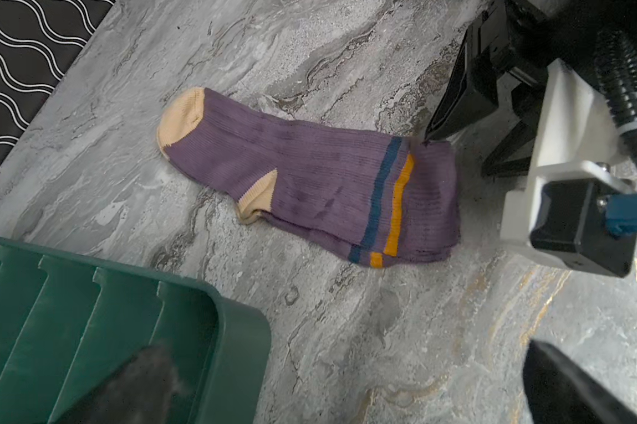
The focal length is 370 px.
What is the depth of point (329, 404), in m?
0.259
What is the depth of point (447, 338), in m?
0.254
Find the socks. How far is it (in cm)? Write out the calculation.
Pixel: (314, 184)
Opposite edges: (297, 235), (321, 124)
Span in the image = √((321 − 297)² + (235 − 124)²) = 114 px
Actual span ≈ 9.9 cm
Distance = focal length × actual span ÷ span in the image = 370 × 9.9 ÷ 114 = 32.1 cm
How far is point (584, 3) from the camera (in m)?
0.181
